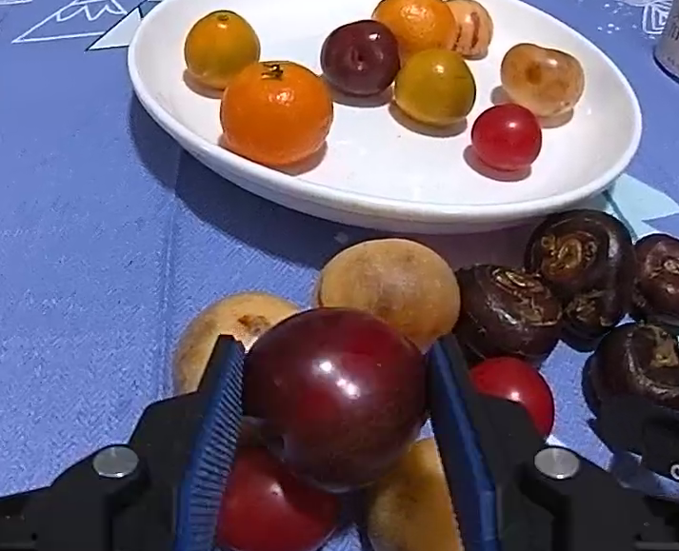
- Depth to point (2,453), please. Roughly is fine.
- 0.15 meters
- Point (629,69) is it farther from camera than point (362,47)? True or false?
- true
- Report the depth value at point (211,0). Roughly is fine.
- 0.31 meters
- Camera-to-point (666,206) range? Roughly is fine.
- 0.26 meters
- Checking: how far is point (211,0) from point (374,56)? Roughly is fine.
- 0.12 meters
